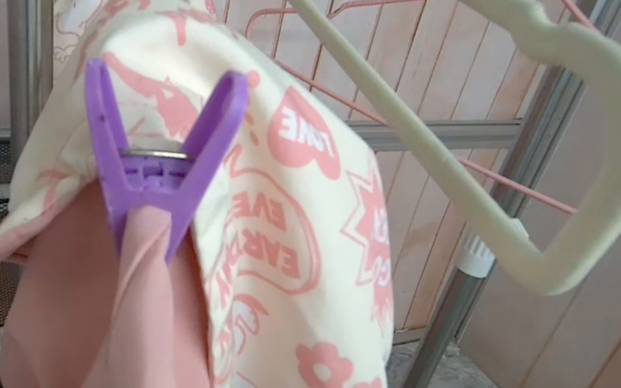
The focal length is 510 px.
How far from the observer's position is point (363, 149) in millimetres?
185

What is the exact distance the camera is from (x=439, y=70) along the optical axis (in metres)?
0.79

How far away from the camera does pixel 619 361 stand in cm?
91.8

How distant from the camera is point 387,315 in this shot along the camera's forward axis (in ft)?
0.65

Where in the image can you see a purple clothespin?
(157, 171)

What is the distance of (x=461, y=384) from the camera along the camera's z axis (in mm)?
957

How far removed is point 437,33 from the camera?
2.485 feet

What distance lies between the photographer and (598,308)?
0.93m
